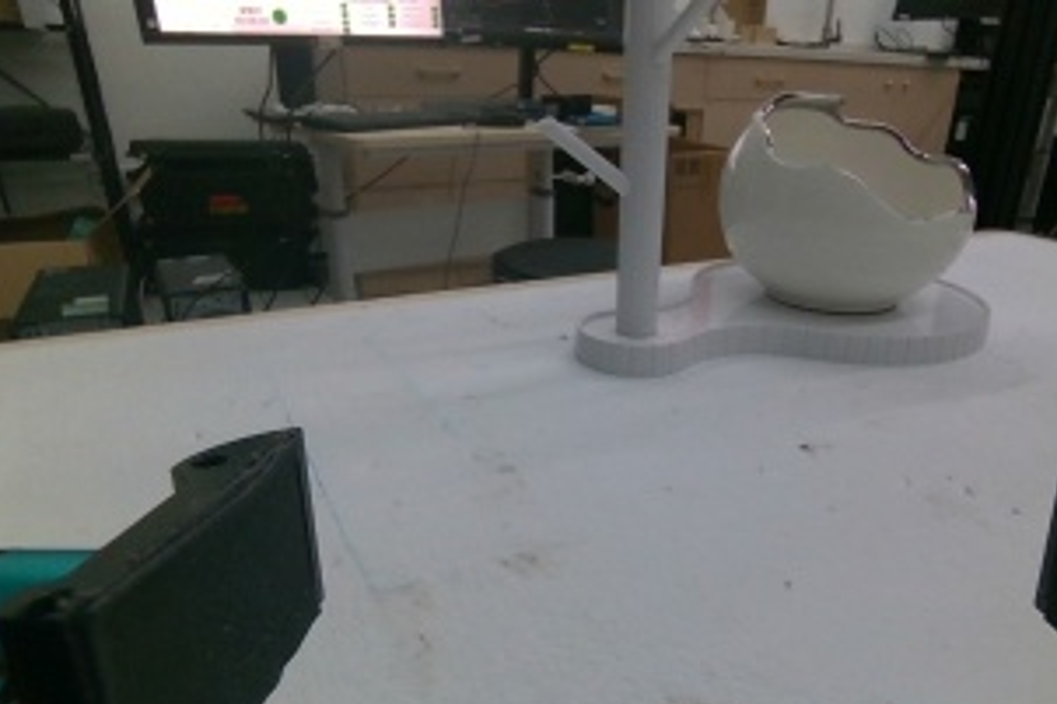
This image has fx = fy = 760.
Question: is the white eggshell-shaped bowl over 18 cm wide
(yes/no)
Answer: no

